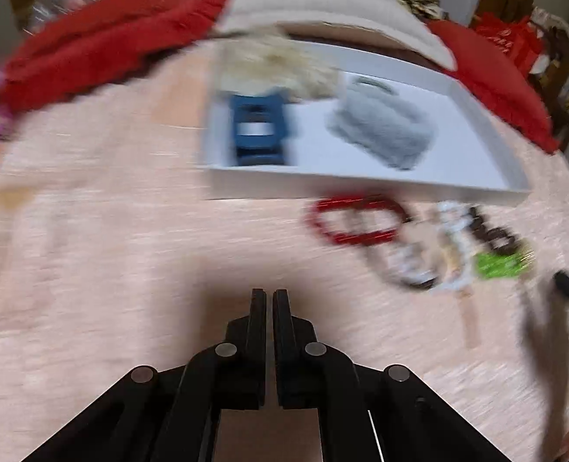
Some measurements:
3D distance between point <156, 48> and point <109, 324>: 27.7 cm
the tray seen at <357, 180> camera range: 17.5 cm
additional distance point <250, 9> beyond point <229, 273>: 11.9 cm
